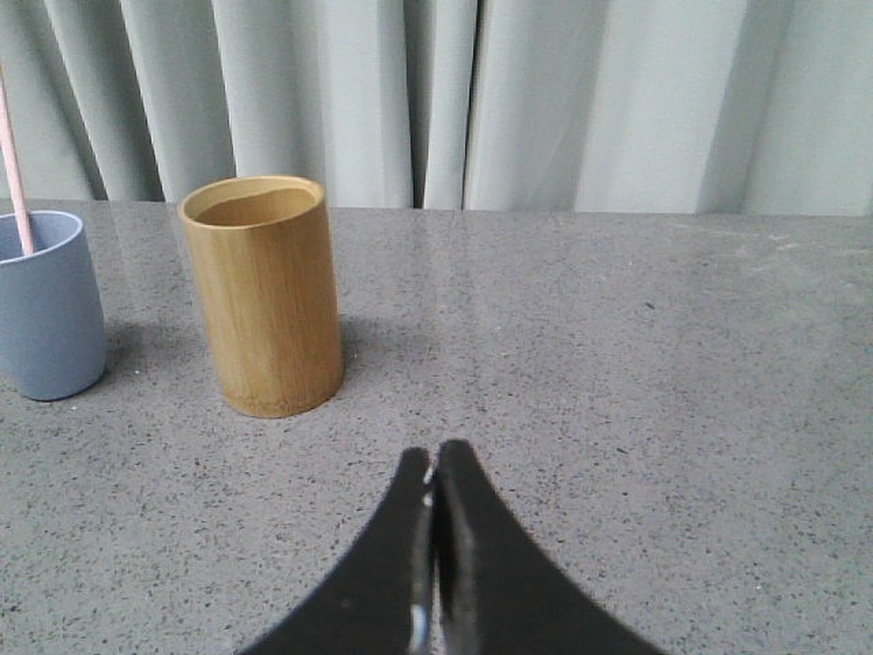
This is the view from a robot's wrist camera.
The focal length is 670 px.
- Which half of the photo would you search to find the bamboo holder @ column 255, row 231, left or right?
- left
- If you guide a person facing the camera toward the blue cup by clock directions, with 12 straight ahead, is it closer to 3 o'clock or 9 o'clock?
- 3 o'clock
